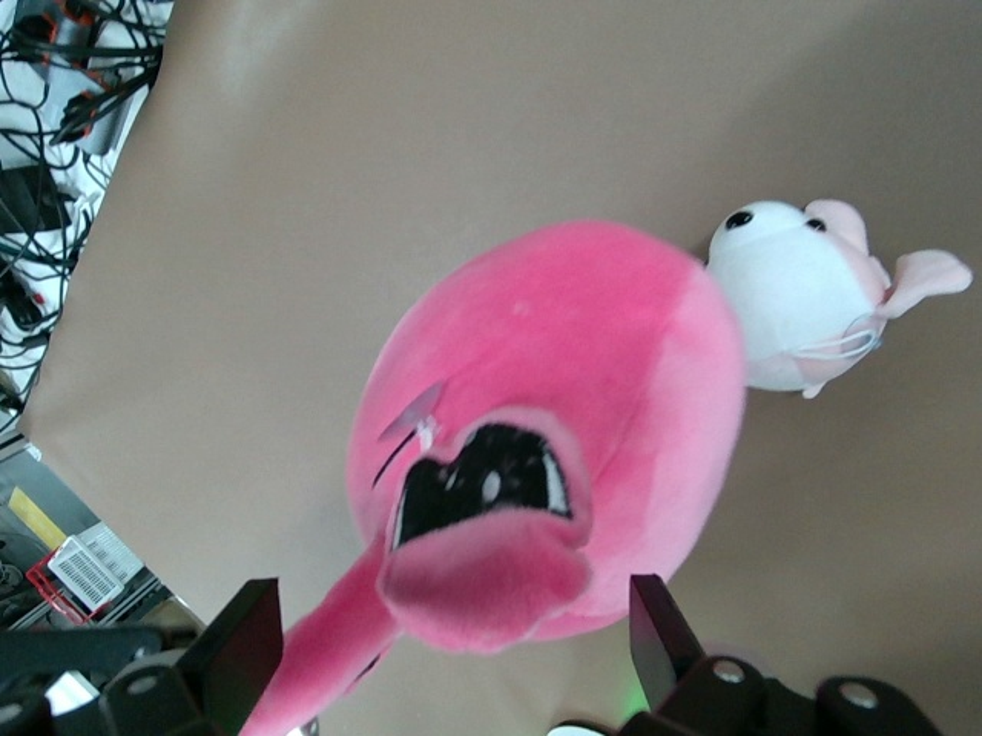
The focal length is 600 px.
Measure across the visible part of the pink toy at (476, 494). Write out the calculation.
True span: about 10.8 cm
Opposite edges: (350, 450), (676, 566)
Span in the image = sqrt((676 - 350)^2 + (566 - 450)^2) = 346 px
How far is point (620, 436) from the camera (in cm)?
16.4
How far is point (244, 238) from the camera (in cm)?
67.5
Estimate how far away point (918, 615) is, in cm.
54.4
